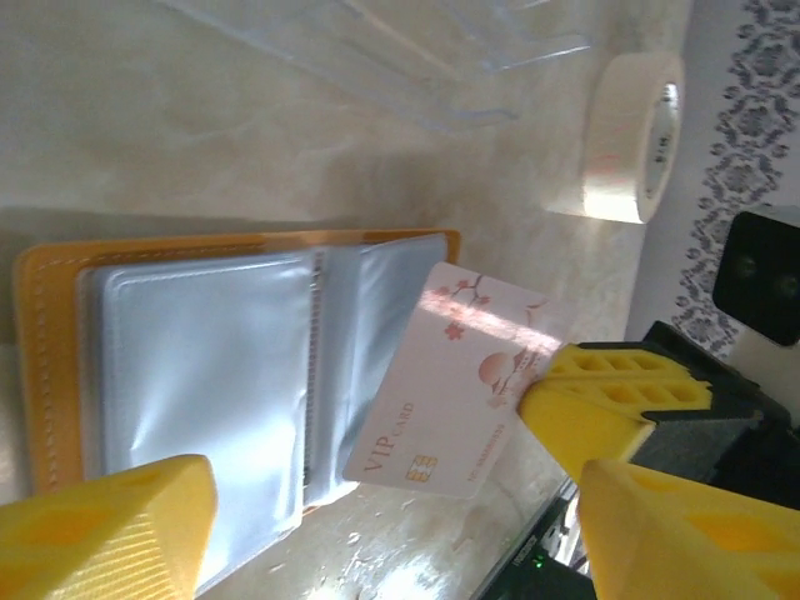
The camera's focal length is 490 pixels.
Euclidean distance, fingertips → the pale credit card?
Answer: 0.071 m.
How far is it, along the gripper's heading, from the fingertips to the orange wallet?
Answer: 0.013 m.
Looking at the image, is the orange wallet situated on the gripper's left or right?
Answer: Left.
